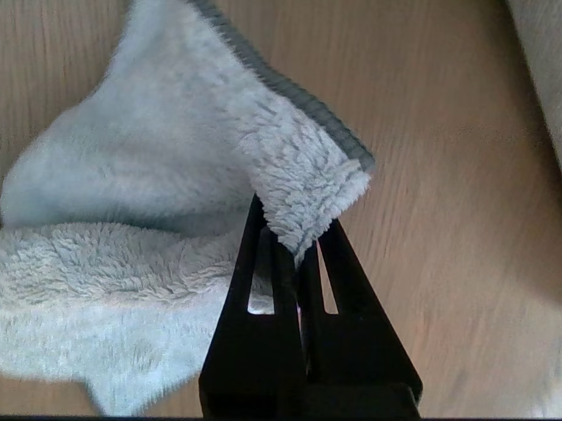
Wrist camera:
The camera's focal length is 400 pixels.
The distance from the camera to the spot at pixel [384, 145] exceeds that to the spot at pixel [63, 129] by nine centimetres.
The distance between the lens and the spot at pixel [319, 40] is twenty-three centimetres.
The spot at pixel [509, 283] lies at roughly thirty-six centimetres from the camera.
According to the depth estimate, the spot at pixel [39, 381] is twenty centimetres from the camera.
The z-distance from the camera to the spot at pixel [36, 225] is eighteen centimetres.
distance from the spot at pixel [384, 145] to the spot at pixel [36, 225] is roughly twenty-one centimetres
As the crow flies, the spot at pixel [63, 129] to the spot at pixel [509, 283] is thirty-six centimetres.
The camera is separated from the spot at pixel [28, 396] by twenty centimetres.
